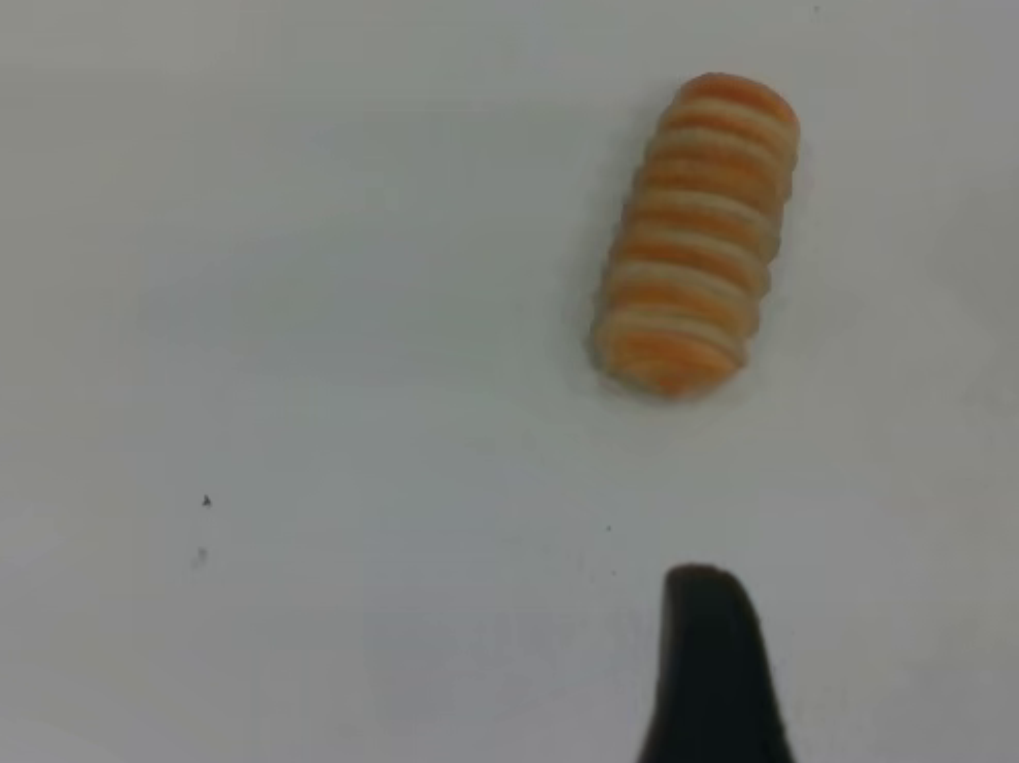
<question>Say the depth of the bread at pixel [685, 285]. Round it. Don't use digits.</question>
<answer>nineteen inches</answer>
<question>Is the bread at pixel [685, 285]'s width bigger than 2 inches?</question>
<answer>yes</answer>
